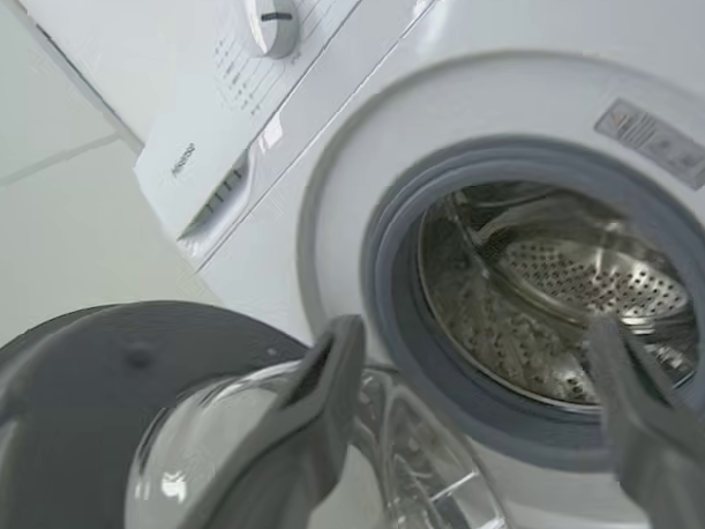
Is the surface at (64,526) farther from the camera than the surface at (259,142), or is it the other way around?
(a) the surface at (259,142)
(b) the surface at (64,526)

a

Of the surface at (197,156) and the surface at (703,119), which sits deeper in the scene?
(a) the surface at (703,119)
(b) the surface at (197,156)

b

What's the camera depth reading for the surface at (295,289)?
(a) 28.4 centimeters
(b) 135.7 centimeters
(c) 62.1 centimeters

c

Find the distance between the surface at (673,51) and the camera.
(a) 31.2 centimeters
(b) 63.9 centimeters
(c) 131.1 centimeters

a

